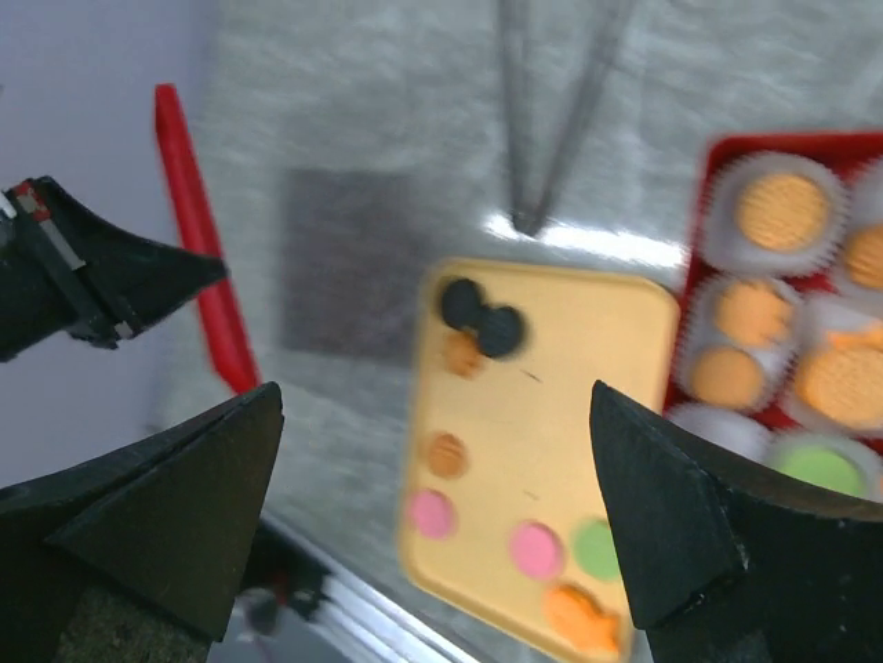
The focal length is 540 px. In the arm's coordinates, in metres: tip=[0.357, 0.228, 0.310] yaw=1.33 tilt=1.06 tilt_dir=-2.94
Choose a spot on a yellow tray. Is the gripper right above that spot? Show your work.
Yellow tray: pixel (596, 325)
Going straight down, the gripper lands at: (692, 366)
Offset right in the picture ≈ -0.071 m
Offset up in the picture ≈ 0.029 m
Picture right, in the arm's axes = (cos(yaw), sin(yaw)) = (cos(1.33), sin(1.33)) = (0.238, 0.971)
Picture up, in the arm's axes = (-sin(yaw), cos(yaw)) = (-0.971, 0.238)
Move = offset right · picture right + offset up · picture up = -0.071 · (0.238, 0.971) + 0.029 · (-0.971, 0.238) = (-0.045, -0.062) m
New position = tip + move = (0.357, 0.228) + (-0.045, -0.062) = (0.312, 0.166) m
Length of the move = √((-0.045)² + (-0.062)²) = 0.077 m
Lined up (within 0.02 m)? 0.077 ≥ 0.02, so no
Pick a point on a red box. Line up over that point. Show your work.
Red box: pixel (845, 152)
Going straight down, the gripper lands at: (692, 366)
Offset right in the picture ≈ 0.088 m
Offset up in the picture ≈ 0.124 m
Picture right, in the arm's axes = (cos(yaw), sin(yaw)) = (cos(1.33), sin(1.33)) = (0.238, 0.971)
Picture up, in the arm's axes = (-sin(yaw), cos(yaw)) = (-0.971, 0.238)
Move = offset right · picture right + offset up · picture up = 0.088 · (0.238, 0.971) + 0.124 · (-0.971, 0.238) = (-0.099, 0.115) m
New position = tip + move = (0.357, 0.228) + (-0.099, 0.115) = (0.258, 0.343) m
Length of the move = √((-0.099)² + 0.115²) = 0.152 m
Already lined up (within 0.02 m)? 0.152 ≥ 0.02, so no
